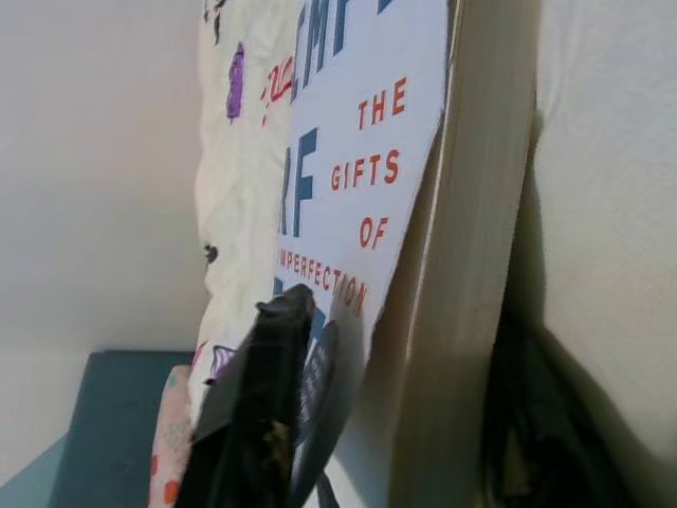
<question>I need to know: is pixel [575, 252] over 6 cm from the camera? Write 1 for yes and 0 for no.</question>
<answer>1</answer>
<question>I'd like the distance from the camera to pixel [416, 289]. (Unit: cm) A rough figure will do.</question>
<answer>8 cm.</answer>
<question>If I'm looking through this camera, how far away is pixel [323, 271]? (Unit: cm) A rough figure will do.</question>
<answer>13 cm.</answer>
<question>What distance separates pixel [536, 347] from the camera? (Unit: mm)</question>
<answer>79 mm.</answer>
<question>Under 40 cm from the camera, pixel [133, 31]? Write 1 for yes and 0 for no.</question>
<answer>0</answer>
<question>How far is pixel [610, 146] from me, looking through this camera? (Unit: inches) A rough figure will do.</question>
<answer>3 in.</answer>
